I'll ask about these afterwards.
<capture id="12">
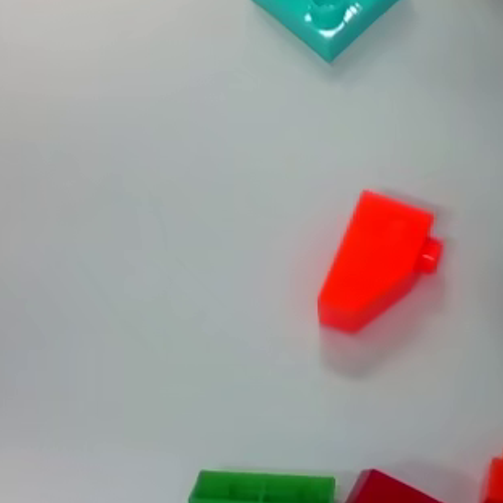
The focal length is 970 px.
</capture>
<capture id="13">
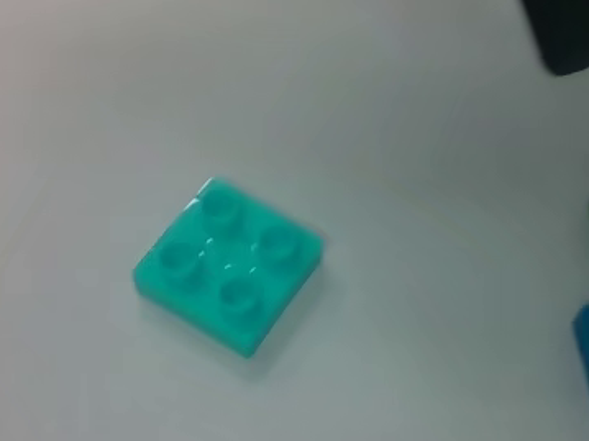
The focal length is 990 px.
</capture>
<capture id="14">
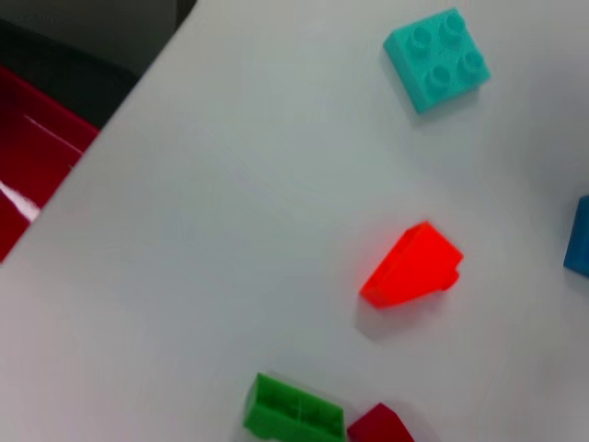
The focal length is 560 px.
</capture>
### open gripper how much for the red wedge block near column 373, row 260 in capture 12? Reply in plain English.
About 0.020 meters across.

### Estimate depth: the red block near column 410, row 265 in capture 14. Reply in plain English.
I'd say 0.192 meters.

